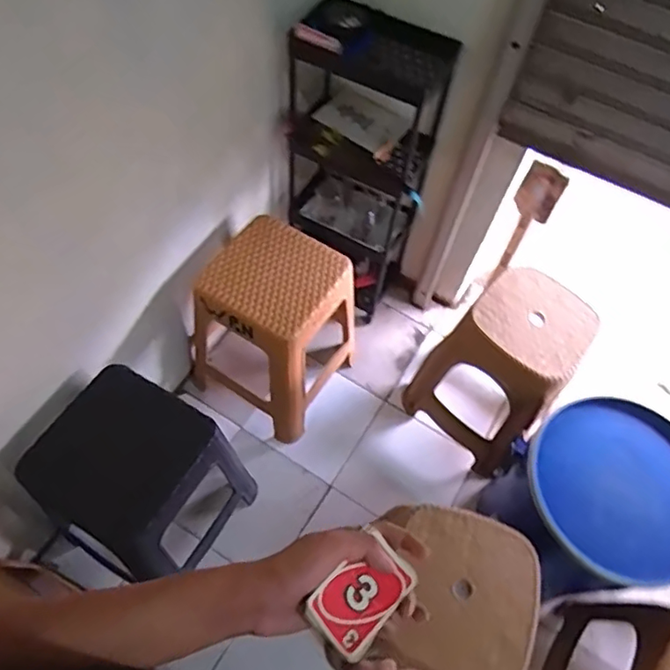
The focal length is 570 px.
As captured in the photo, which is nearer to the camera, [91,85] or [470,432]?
[91,85]

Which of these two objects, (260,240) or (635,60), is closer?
(635,60)

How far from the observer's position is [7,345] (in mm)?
963

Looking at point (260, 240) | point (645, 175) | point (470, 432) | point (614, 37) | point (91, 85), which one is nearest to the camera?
point (91, 85)

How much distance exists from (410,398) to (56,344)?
929 millimetres

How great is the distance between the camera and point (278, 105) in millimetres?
1303

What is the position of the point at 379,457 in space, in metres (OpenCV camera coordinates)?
(0.122, 0.337, 1.565)

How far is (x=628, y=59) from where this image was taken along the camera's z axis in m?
1.03

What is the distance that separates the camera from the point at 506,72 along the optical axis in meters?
1.13

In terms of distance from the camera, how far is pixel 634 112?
1.09 meters

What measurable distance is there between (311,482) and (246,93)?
0.97 meters

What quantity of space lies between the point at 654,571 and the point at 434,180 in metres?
0.99

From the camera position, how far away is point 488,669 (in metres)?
0.92

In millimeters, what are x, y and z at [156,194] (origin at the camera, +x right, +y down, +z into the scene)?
(-369, -289, 1175)

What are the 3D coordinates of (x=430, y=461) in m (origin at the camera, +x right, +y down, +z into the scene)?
(0.261, 0.345, 1.557)

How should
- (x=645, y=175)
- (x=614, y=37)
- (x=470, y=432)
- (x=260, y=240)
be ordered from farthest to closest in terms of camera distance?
(x=470, y=432) → (x=260, y=240) → (x=645, y=175) → (x=614, y=37)

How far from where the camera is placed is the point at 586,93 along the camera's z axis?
43.90 inches

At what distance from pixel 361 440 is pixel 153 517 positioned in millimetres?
687

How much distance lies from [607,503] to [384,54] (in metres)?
1.00

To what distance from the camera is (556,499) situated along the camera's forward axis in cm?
111.0

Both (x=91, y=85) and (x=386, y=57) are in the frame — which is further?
(x=386, y=57)

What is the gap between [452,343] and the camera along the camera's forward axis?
1419 millimetres

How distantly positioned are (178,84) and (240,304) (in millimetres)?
450
